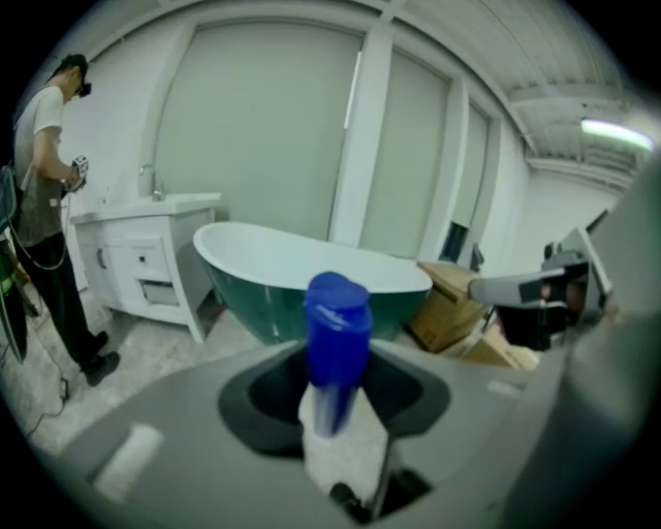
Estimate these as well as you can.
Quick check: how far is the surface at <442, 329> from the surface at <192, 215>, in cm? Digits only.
156.1
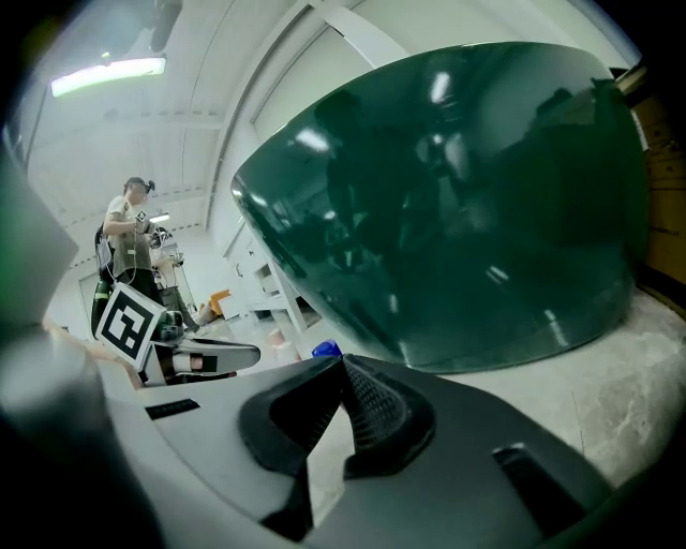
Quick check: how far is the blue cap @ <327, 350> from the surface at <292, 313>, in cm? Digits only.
65.7
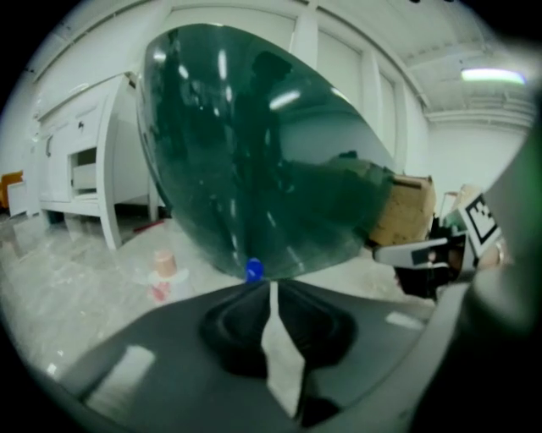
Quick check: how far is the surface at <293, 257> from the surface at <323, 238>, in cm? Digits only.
11.1
